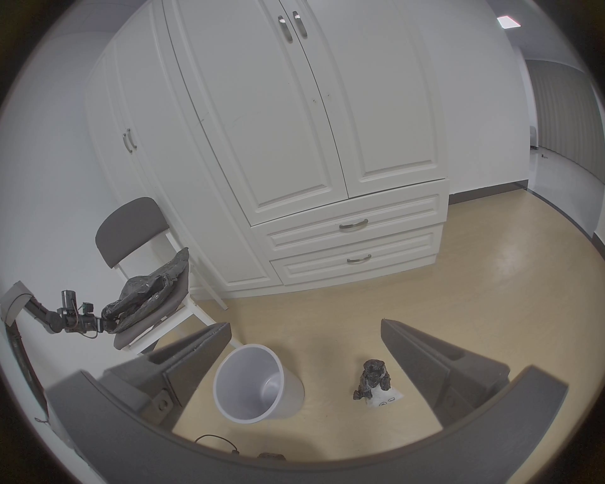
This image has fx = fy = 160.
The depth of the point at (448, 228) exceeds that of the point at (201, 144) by 14.7 inches.
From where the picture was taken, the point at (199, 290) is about 39.1 inches away.
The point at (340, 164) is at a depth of 19.6 inches.
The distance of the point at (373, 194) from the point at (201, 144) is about 25.2 inches.
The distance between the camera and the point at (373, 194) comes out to 20.9 inches.
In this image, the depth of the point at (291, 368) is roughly 21.6 inches.
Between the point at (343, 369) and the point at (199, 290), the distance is 39.5 inches.
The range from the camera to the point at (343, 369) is 19.3 inches.
